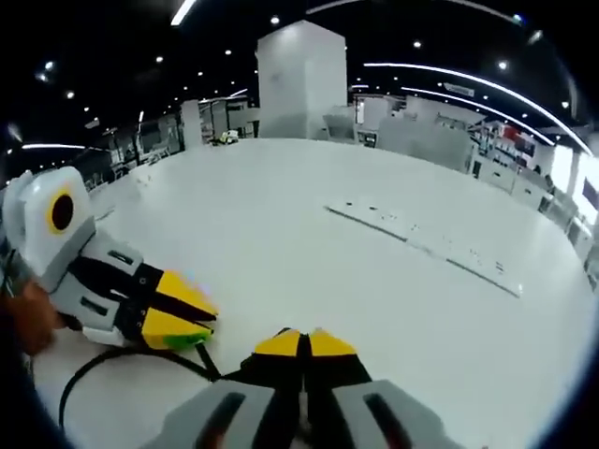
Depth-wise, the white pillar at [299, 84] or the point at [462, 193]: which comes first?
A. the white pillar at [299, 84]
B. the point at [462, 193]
B
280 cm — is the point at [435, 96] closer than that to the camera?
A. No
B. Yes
A
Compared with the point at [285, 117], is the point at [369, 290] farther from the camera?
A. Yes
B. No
B
